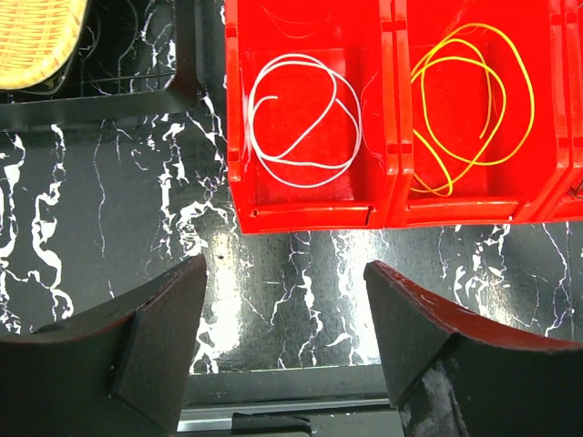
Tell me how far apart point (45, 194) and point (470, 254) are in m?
0.40

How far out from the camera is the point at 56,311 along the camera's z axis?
1.075 ft

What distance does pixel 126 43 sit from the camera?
332 millimetres

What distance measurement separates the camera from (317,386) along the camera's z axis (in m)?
0.34

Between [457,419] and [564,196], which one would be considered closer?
[457,419]

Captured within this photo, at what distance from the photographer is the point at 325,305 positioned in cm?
32.6

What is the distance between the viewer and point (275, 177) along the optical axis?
322 millimetres

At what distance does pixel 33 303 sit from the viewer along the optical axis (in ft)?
1.08

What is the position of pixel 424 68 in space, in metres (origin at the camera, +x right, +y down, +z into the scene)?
(0.116, -0.136, 0.312)

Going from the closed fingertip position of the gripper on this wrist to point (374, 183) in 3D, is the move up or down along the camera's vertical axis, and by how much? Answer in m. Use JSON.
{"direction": "up", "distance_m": 0.050}

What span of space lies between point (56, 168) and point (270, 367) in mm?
273

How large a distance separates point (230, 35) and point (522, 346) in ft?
0.84

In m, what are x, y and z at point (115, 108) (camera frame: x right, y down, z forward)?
(-0.147, -0.094, 0.291)

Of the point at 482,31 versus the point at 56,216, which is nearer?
the point at 482,31

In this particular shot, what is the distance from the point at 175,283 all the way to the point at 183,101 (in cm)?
22.6

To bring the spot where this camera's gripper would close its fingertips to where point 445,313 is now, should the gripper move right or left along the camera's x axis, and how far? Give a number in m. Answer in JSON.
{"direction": "right", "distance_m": 0.041}

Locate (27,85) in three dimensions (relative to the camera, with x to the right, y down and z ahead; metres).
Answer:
(-0.215, -0.111, 0.284)

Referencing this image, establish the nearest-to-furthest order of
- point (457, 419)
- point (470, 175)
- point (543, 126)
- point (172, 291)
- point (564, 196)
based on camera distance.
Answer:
point (457, 419) < point (172, 291) < point (543, 126) < point (564, 196) < point (470, 175)

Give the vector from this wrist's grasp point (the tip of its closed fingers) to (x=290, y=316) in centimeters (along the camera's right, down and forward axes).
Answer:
(-0.1, 6.8, 17.7)

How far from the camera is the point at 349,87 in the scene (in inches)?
12.73

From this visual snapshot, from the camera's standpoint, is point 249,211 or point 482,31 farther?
point 482,31

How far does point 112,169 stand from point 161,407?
0.29 meters

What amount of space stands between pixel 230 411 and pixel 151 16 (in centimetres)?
38.1

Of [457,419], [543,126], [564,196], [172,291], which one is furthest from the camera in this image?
[564,196]

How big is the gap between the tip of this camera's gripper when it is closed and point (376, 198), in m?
0.15

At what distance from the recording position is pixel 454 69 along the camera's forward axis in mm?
323

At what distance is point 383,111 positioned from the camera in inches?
9.92
